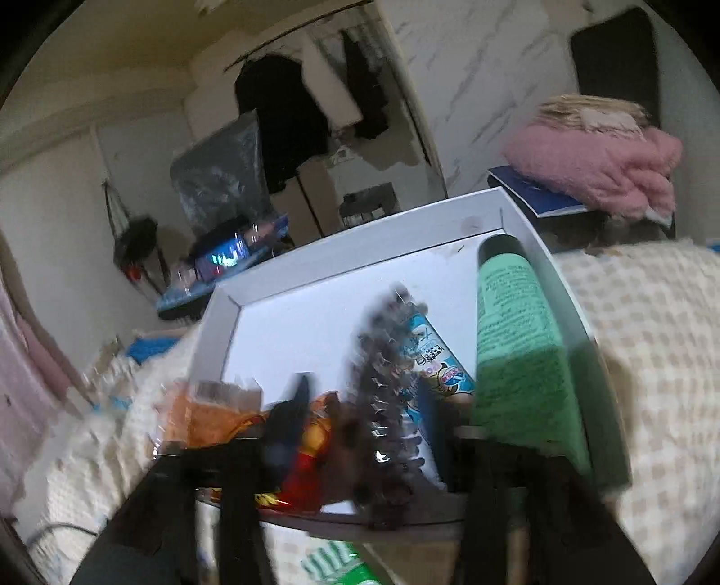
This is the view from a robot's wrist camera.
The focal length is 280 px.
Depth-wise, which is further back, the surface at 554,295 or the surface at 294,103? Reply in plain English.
Of the surface at 554,295 and the surface at 294,103, the camera is farther from the surface at 294,103.

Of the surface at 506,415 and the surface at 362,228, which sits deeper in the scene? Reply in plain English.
Of the surface at 506,415 and the surface at 362,228, the more distant from the viewpoint is the surface at 362,228.

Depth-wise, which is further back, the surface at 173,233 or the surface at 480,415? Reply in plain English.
When the surface at 173,233 and the surface at 480,415 are compared by camera distance, the farther is the surface at 173,233.

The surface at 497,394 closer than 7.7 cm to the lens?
No

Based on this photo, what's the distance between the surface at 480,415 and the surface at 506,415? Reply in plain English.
Measured in 3D, the distance from the surface at 480,415 to the surface at 506,415 is 1.2 cm.

